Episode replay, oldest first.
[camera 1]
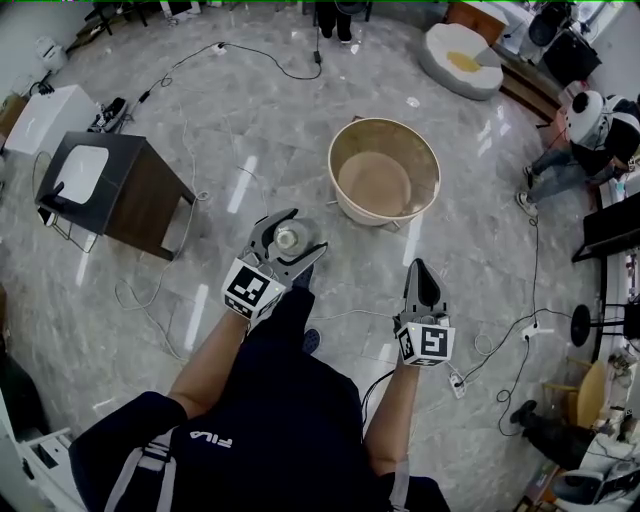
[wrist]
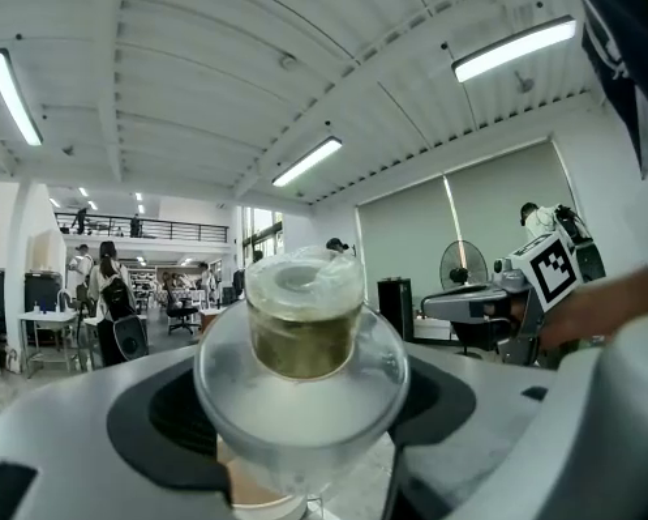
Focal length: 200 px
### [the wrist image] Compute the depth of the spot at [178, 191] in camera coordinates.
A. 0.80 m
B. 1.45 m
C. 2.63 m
C. 2.63 m

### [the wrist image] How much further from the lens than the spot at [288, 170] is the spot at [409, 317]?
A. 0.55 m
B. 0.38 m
B. 0.38 m

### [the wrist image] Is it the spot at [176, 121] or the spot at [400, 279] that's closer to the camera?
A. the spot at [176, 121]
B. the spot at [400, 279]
A. the spot at [176, 121]

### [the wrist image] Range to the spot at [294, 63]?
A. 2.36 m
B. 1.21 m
B. 1.21 m

